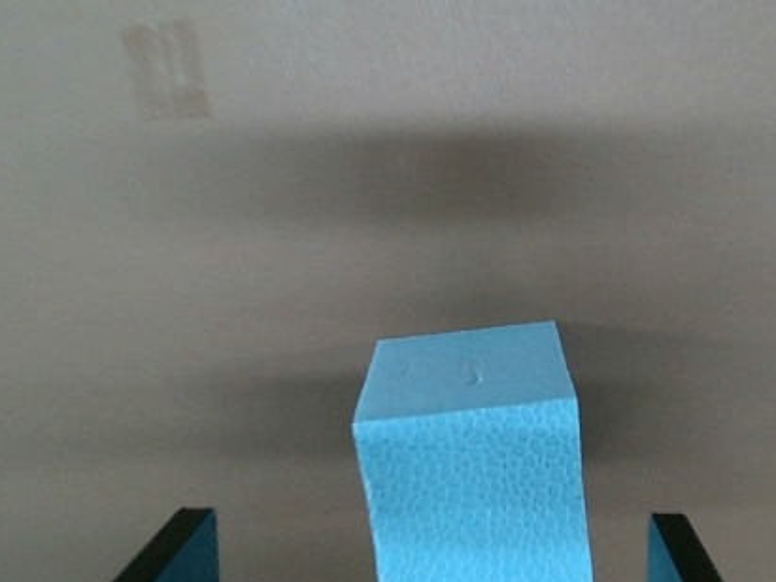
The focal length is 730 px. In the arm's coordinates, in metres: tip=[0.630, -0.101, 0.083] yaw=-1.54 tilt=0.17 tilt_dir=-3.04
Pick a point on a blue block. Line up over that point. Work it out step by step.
Blue block: pixel (465, 420)
Going straight down, the gripper lands at: (441, 448)
Offset right in the picture ≈ 0.007 m
Offset up in the picture ≈ 0.008 m
Picture right, in the arm's axes = (cos(yaw), sin(yaw)) = (cos(-1.54), sin(-1.54)) = (0.031, -1.000)
Picture up, in the arm's axes = (-sin(yaw), cos(yaw)) = (1.000, 0.031)
Move = offset right × picture right + offset up × picture up = 0.007 × (0.031, -1.000) + 0.008 × (1.000, 0.031) = (0.008, -0.007) m
Target = tip + move = (0.630, -0.101) + (0.008, -0.007) = (0.638, -0.108) m
Length of the move = √(0.008² + (-0.007)²) = 0.011 m
Lined up to begin with (within 0.02 m)? 0.011 < 0.02, so yes
